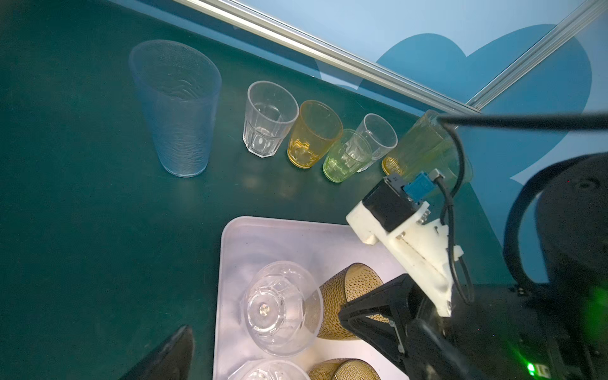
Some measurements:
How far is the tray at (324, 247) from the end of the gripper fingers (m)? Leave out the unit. 0.27
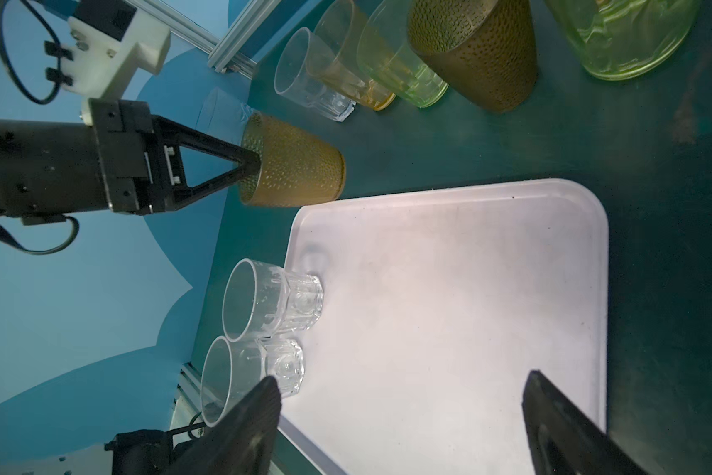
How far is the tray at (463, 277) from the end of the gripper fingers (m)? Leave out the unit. 0.16
